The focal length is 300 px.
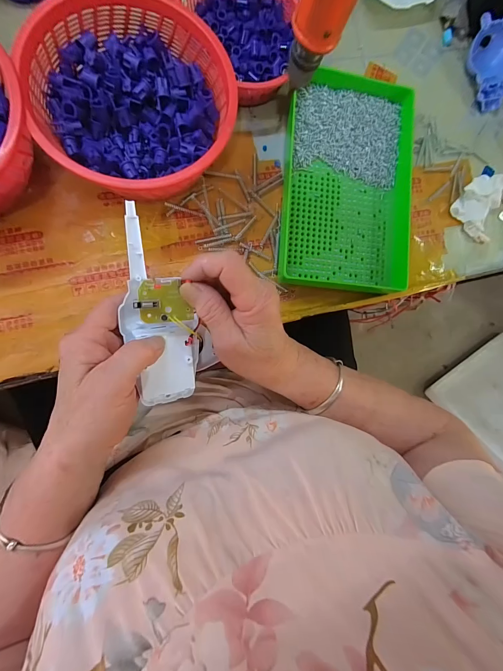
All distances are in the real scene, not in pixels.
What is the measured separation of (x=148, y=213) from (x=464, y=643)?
399mm

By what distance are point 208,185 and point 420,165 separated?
0.922 feet

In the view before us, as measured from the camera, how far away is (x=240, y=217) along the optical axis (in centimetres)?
34.5

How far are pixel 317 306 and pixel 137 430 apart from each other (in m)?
0.242

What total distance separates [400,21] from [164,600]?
64.4 cm

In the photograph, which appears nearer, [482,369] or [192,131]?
[192,131]

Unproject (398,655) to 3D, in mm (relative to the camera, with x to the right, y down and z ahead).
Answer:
(69, 149, 139)

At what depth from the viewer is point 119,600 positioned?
160 mm

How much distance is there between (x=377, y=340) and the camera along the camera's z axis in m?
1.170

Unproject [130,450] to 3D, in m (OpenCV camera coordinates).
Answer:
(-0.120, 0.114, 0.295)

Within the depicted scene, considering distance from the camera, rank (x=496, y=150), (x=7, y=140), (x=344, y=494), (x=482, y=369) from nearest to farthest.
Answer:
(x=344, y=494), (x=7, y=140), (x=496, y=150), (x=482, y=369)

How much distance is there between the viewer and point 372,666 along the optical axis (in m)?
0.139

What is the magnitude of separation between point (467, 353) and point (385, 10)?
1166 mm

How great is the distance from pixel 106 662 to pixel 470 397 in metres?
1.295

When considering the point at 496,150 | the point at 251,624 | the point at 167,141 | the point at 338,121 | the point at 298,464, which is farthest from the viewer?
the point at 496,150

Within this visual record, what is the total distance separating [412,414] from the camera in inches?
12.15

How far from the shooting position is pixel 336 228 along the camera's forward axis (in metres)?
0.357

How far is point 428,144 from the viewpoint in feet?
1.287

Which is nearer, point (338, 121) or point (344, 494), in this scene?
point (344, 494)

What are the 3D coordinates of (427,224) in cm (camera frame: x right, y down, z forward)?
(23.2, -14.7, 39.5)

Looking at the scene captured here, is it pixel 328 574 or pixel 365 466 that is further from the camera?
pixel 365 466

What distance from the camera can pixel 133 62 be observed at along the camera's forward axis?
0.281 meters

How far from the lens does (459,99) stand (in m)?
0.407
